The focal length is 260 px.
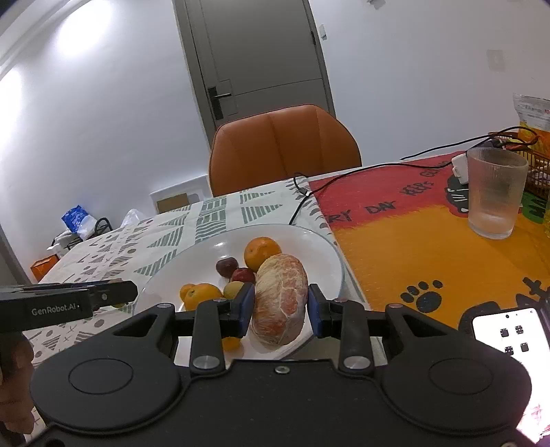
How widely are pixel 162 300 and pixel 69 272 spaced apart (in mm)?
375

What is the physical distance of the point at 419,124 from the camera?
2.633 feet

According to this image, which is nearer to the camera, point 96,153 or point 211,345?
point 211,345

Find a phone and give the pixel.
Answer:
(508, 333)

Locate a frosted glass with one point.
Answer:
(495,192)

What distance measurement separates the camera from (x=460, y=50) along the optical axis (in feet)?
1.44

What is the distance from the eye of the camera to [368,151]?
133.3 centimetres

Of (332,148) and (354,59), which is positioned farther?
(354,59)

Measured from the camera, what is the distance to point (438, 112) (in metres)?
0.67

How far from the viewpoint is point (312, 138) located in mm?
801

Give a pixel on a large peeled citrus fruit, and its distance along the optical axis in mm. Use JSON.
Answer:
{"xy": [280, 299], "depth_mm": 125}

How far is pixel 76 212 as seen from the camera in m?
1.56

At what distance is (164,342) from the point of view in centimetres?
6.9

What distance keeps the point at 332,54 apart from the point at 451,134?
104.3 cm

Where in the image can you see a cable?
[347, 173]

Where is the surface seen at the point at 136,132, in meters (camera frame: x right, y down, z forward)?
(-1.025, -0.670, 1.513)

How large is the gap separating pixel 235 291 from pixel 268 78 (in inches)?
64.57

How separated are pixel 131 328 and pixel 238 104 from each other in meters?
1.72

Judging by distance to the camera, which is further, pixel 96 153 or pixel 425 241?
pixel 96 153

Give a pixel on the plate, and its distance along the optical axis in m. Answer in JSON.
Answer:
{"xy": [206, 254], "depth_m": 0.303}

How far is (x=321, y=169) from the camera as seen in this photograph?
822mm

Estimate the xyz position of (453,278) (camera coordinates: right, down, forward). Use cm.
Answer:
(17.3, 5.2, 21.5)
